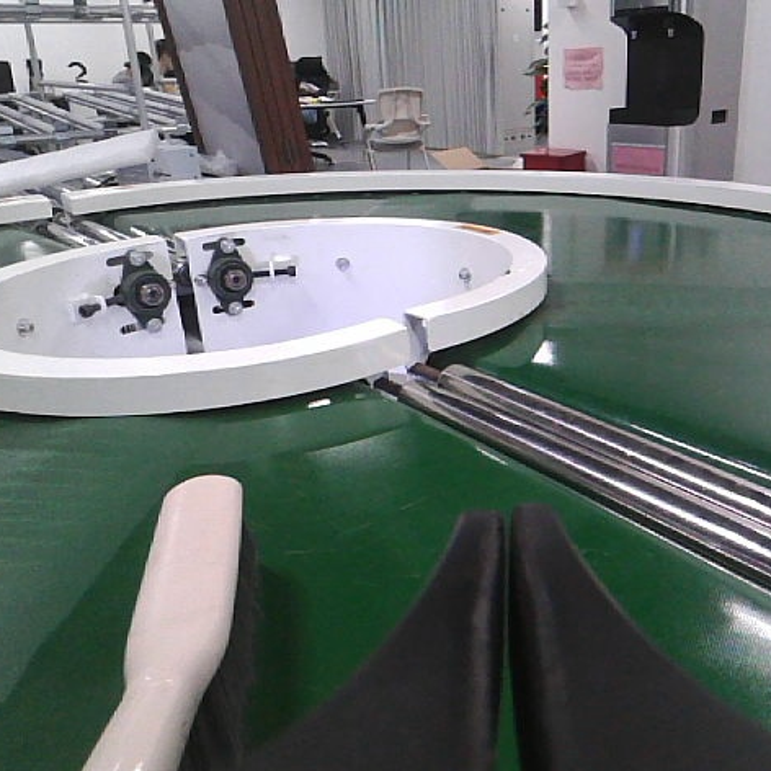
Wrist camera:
- Move the jaws to point at the broom: how far each way? Round it. Say it as you would aloud.
- Left: eleven centimetres, then down: thirteen centimetres
- how far forward must the claw go to be level with the broom
Round it. Say it as you would aloud.
- Thirteen centimetres
